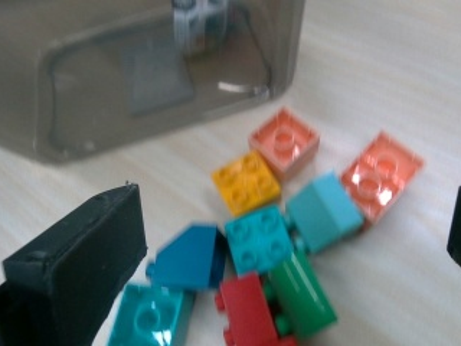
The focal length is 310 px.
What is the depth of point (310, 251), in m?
0.172
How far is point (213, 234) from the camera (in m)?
0.160
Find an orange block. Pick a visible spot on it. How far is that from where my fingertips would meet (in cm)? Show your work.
Where the fingertips would meet: at (292, 191), depth ≈ 11.2 cm
Orange block: at (376, 176), depth ≈ 17.7 cm
Forward = object depth − fingertip depth = 17.7 − 11.2 = 6.5 cm
Right of the fingertips ≈ 5.3 cm
Down from the fingertips ≈ -0.4 cm
Straight-line distance = √(forward² + right² + down²) = √(6.5² + 5.3² + (-0.4)²) = 8.4 cm
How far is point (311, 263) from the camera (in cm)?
18.0
